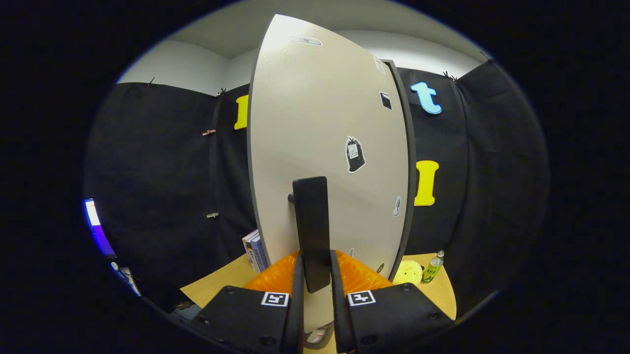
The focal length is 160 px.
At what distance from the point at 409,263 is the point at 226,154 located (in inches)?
47.88

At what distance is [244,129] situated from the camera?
0.870m

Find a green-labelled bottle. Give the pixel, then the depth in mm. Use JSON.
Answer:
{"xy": [433, 268], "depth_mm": 432}

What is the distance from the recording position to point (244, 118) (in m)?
0.860

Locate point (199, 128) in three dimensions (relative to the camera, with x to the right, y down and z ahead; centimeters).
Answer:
(-80.2, -42.5, 79.6)

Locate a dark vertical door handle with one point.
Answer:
(310, 231)

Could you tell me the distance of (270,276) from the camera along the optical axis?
0.096 meters

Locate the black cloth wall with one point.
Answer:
(162, 167)

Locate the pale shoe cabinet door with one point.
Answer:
(315, 128)

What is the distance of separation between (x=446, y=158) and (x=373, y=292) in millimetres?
984

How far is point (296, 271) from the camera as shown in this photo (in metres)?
0.105

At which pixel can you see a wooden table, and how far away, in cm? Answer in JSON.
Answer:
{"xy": [221, 282], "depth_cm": 49.5}

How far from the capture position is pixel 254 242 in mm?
578

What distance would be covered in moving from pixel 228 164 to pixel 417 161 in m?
1.128

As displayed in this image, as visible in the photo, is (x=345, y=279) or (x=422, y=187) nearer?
(x=345, y=279)

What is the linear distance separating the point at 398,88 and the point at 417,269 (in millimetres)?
731

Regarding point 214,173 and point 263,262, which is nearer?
point 263,262

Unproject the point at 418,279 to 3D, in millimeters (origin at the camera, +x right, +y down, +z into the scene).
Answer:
(406, 450, 451)

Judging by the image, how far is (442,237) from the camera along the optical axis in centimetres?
77.2

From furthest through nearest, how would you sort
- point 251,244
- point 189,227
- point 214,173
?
point 214,173 > point 189,227 > point 251,244

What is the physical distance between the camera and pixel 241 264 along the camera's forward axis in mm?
674

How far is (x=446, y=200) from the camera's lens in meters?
0.746
